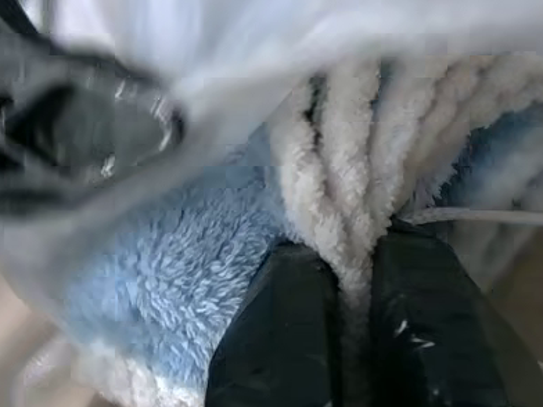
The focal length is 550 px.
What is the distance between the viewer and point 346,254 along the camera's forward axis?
0.075 meters

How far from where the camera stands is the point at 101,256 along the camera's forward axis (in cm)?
10.5

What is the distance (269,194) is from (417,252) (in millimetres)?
24

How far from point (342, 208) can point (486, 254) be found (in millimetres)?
38

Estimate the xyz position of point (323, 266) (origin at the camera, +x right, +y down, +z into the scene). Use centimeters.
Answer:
(0.7, 0.8, 7.4)

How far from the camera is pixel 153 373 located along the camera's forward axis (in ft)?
0.316

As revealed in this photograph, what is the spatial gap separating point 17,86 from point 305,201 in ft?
0.161

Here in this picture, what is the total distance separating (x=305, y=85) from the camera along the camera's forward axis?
0.082 m

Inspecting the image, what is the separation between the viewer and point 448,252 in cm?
7.2

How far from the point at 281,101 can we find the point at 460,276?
0.121ft

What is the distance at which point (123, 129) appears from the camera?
3.25 inches

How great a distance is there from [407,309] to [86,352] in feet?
0.239

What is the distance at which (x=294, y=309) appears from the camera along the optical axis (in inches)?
2.61

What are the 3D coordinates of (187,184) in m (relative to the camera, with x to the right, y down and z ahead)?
(-0.015, -0.003, 0.098)

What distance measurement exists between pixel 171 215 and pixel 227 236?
15mm

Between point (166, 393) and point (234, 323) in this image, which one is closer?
point (234, 323)

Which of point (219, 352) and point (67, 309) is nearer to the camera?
point (219, 352)

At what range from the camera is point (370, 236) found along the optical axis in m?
0.076

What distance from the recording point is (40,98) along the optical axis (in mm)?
86

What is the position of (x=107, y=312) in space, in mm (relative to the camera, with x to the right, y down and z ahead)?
(-31, 20, 103)
